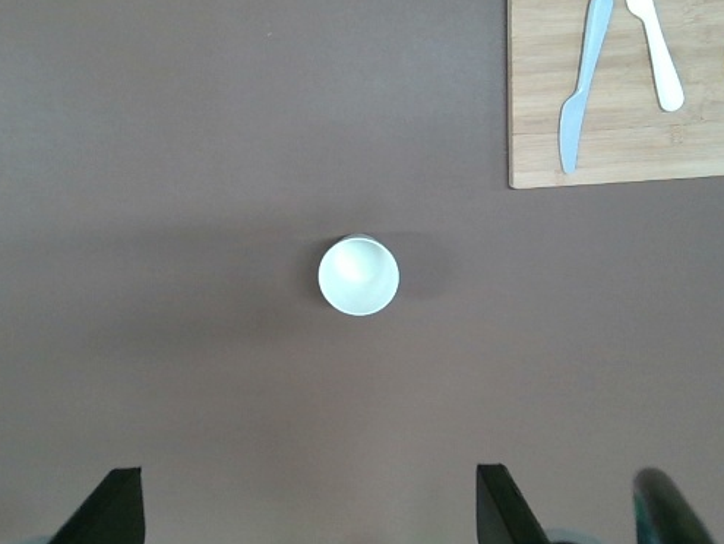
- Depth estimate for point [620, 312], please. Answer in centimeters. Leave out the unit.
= 63.7
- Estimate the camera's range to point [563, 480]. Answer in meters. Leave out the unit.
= 0.687
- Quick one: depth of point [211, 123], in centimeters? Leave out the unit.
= 58.4
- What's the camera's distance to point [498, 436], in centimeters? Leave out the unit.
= 67.2
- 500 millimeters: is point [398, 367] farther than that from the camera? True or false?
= true
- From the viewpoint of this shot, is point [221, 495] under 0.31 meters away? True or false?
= false
